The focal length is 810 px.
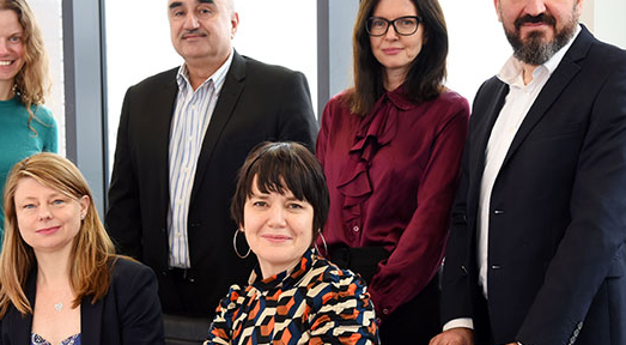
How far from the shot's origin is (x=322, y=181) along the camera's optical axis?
177 cm

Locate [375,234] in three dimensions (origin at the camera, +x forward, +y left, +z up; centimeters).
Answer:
(223, -17, -17)

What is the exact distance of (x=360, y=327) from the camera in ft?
5.35

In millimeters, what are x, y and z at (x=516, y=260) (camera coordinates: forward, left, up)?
(1880, -470, -204)

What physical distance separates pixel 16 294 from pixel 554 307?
4.37 ft

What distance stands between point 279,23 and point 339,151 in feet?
3.73

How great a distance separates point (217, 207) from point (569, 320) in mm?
1214

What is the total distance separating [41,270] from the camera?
2126mm

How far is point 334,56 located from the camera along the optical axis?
311 centimetres

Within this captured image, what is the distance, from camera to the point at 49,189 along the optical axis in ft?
7.00

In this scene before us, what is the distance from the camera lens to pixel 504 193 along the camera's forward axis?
1908 millimetres

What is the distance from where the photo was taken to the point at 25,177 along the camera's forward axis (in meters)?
2.16

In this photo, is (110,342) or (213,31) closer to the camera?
(110,342)

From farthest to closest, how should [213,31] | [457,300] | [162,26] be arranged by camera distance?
[162,26] > [213,31] > [457,300]

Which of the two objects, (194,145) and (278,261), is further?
(194,145)

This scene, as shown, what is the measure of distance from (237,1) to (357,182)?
140 centimetres

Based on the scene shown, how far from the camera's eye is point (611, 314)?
1.79 m

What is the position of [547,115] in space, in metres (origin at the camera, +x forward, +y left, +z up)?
(1.88, -0.54, 0.13)

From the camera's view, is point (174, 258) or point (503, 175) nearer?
point (503, 175)

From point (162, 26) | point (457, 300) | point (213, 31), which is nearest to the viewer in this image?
point (457, 300)

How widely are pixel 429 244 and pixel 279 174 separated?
598 mm

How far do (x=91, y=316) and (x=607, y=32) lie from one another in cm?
162

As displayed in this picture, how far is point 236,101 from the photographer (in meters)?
2.61
